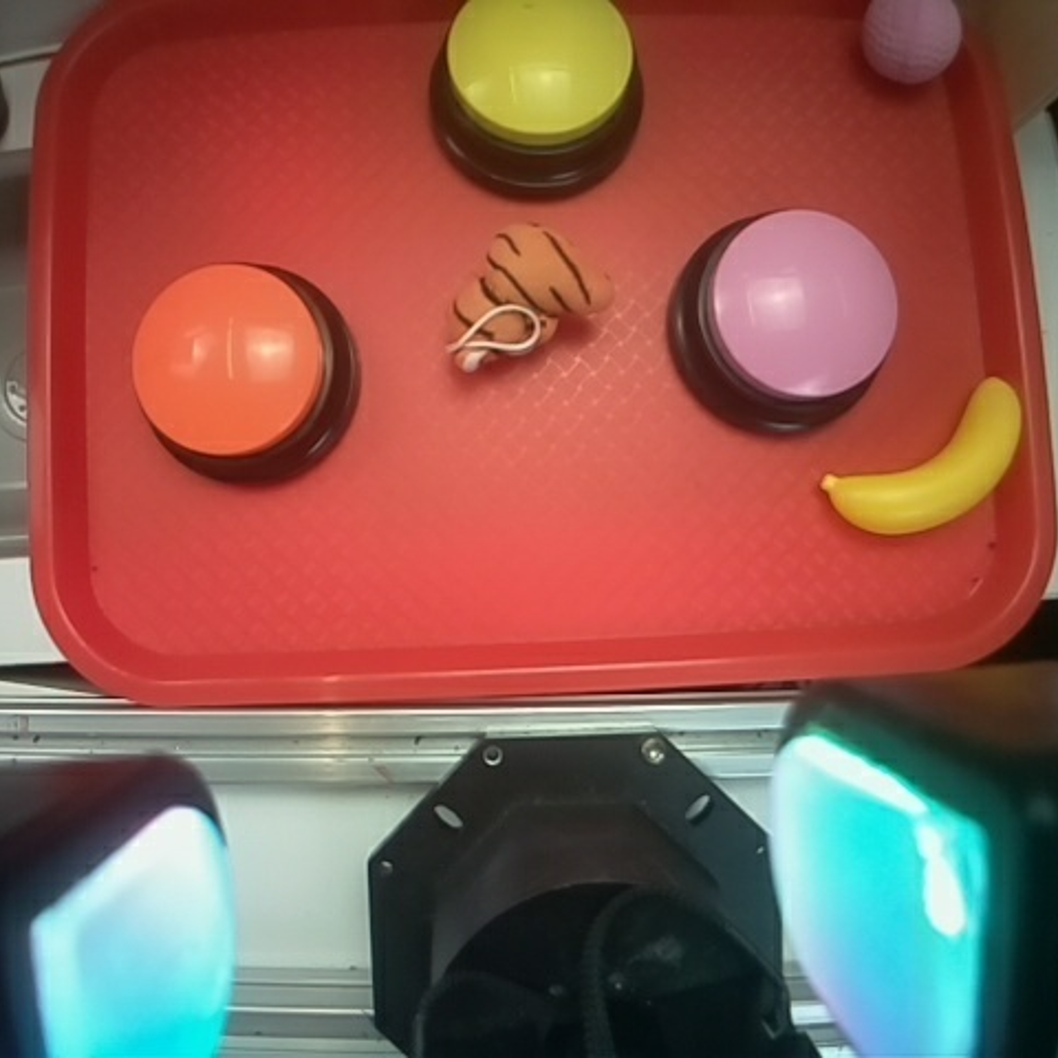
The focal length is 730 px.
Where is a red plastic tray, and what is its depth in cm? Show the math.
Location: (501, 598)
Endpoints: (31, 353), (1039, 353)
Apparent size = 1039 − 31 = 1008 px
Physical size ≈ 41.1 cm
Depth = focal length × physical size / apparent size = 730 × 41.1 / 1008 = 29.8 cm
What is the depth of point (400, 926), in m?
0.26
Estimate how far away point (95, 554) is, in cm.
28.7
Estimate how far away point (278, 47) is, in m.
0.30
